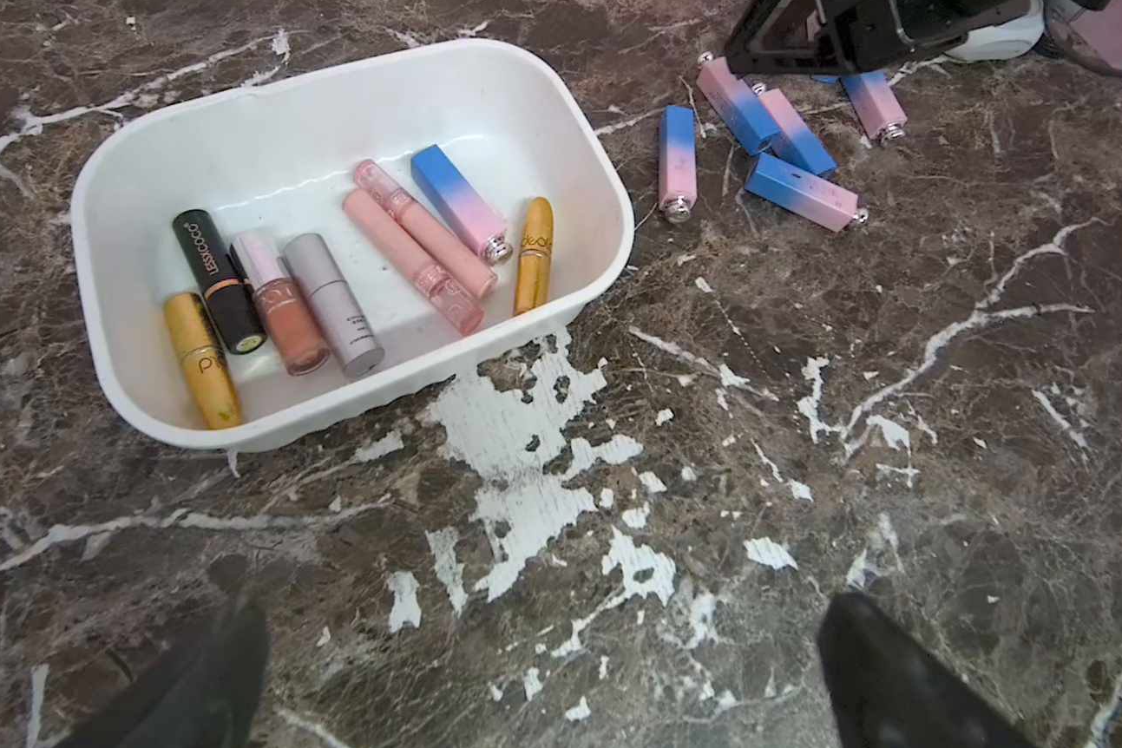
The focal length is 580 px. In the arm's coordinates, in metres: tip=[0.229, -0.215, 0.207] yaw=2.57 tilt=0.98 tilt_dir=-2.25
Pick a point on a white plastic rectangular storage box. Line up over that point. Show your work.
White plastic rectangular storage box: pixel (309, 134)
Spot straight below the gripper: (477, 625)
Error right in the picture ≈ -0.110 m
Error up in the picture ≈ 0.226 m
Picture right, in the arm's axes = (cos(yaw), sin(yaw)) = (cos(2.57), sin(2.57)) = (-0.841, 0.541)
Picture up, in the arm's axes = (-sin(yaw), cos(yaw)) = (-0.541, -0.841)
Move = error right × picture right + error up × picture up = -0.110 × (-0.841, 0.541) + 0.226 × (-0.541, -0.841) = (-0.030, -0.250) m
Goal = tip + move = (0.229, -0.215) + (-0.030, -0.250) = (0.199, -0.465) m
Distance to move = √((-0.030)² + (-0.250)²) = 0.252 m
Already lined up (within 0.02 m)? 0.252 ≥ 0.02, so no
